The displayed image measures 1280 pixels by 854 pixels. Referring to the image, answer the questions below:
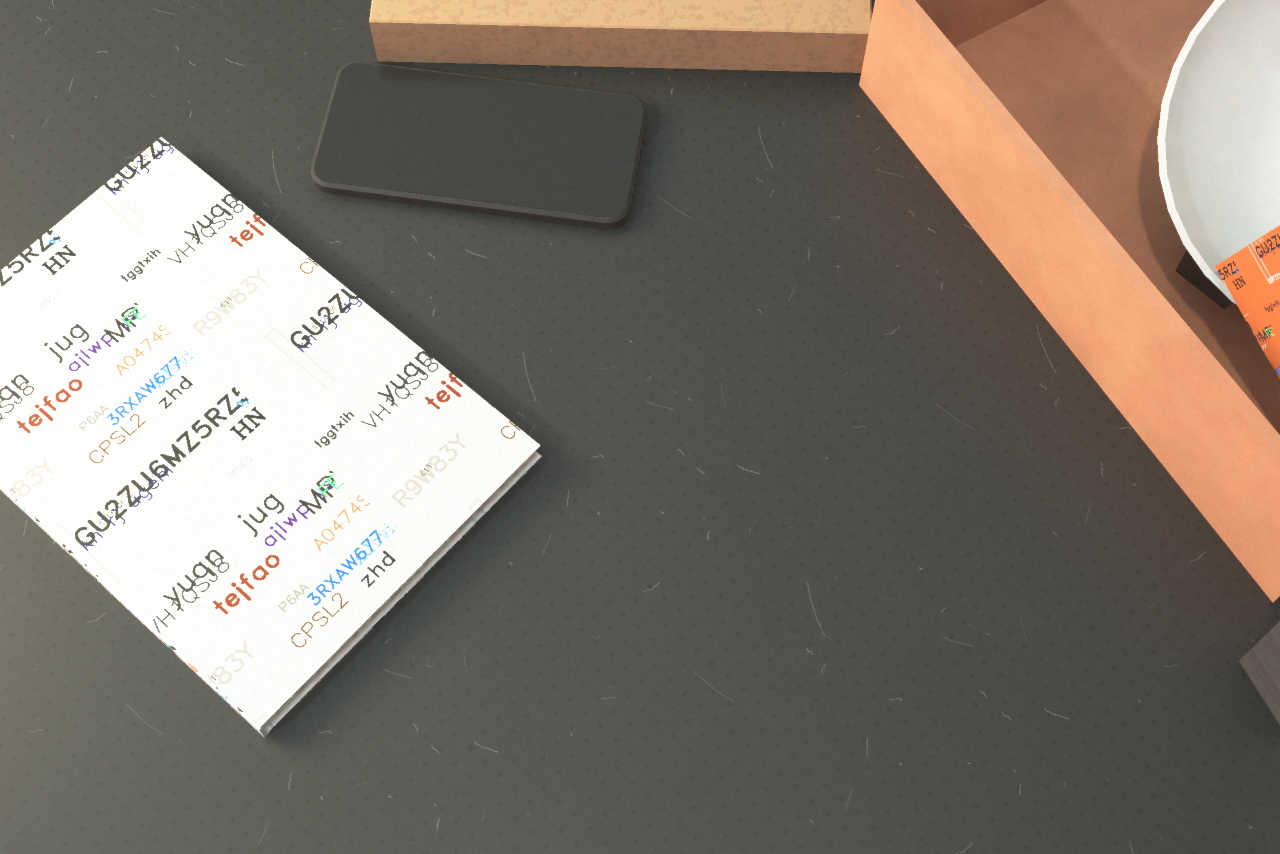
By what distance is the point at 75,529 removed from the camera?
27.43 inches

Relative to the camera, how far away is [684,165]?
0.787 m

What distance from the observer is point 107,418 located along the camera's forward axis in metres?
0.718

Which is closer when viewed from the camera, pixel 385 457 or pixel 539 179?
pixel 385 457

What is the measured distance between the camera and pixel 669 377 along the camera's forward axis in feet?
2.427

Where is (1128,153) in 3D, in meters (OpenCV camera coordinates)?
(0.224, -0.126, 0.786)

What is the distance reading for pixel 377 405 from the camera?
721 millimetres

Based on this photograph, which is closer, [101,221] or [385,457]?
[385,457]

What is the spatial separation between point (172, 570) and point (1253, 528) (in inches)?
17.03

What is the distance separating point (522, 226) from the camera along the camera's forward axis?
30.42 inches

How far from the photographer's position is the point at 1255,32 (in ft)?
2.347

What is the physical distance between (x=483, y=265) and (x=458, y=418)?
8.3 centimetres

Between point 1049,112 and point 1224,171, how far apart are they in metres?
0.099

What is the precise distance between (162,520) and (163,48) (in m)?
0.250

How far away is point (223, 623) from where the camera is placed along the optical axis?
0.679m

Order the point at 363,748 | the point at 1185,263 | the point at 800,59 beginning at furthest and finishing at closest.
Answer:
the point at 800,59, the point at 1185,263, the point at 363,748

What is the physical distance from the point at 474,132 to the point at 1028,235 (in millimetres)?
253

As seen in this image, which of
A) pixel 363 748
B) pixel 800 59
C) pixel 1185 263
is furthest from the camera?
pixel 800 59

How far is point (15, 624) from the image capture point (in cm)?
69.2

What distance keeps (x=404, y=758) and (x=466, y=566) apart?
8.3 centimetres

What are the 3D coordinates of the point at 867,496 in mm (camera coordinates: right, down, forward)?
(95, 29, 716)

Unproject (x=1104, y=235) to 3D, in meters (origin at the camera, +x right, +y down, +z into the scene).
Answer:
(0.185, -0.076, 0.683)
